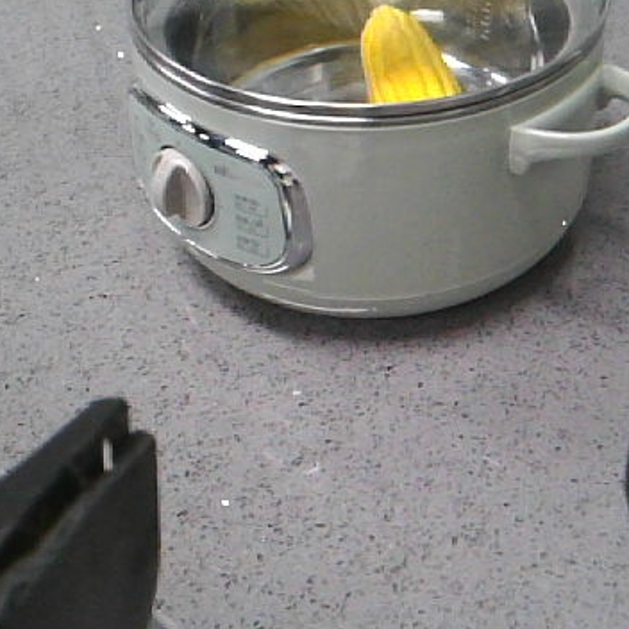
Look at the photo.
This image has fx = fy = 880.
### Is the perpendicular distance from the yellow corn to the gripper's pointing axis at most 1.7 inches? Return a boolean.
true

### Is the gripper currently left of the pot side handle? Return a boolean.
true

